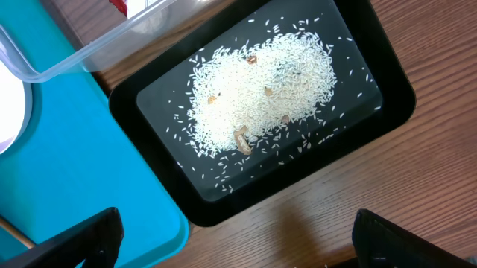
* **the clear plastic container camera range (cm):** 19
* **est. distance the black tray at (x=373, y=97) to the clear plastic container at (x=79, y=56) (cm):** 29
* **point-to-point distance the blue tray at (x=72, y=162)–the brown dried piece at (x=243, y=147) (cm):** 22
